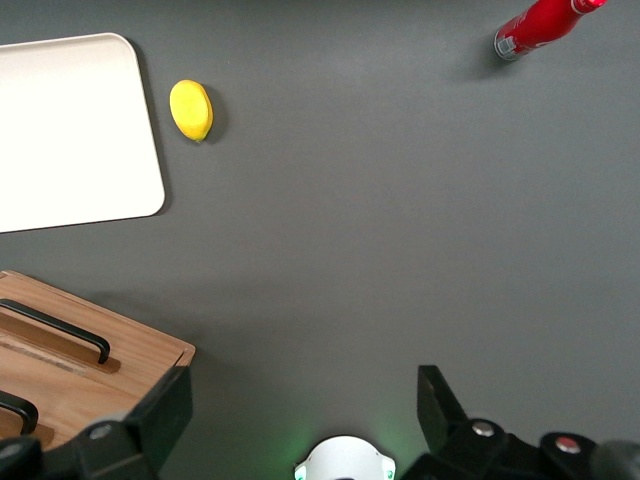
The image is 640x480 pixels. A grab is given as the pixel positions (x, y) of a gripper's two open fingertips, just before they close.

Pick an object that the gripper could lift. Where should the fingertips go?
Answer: [[170, 114], [219, 111]]

